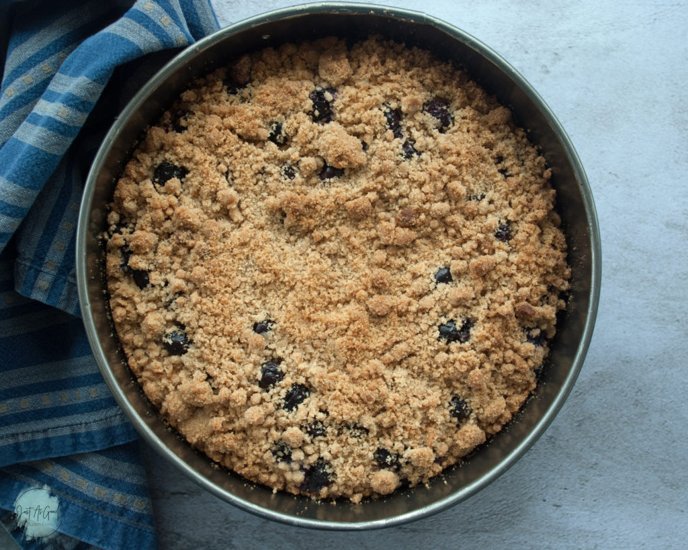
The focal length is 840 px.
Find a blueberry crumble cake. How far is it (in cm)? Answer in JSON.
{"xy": [336, 268], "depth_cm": 41.8}
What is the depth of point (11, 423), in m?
0.44
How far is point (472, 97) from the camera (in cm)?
43.1
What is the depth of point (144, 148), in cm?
42.1
